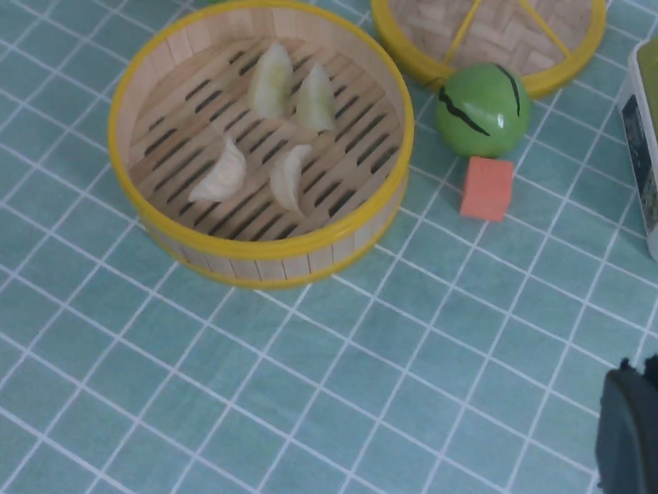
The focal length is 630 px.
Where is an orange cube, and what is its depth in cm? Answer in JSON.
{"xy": [489, 172], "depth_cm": 49.6}
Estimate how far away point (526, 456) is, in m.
0.435
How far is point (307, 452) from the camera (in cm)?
43.0
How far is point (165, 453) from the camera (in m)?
0.426
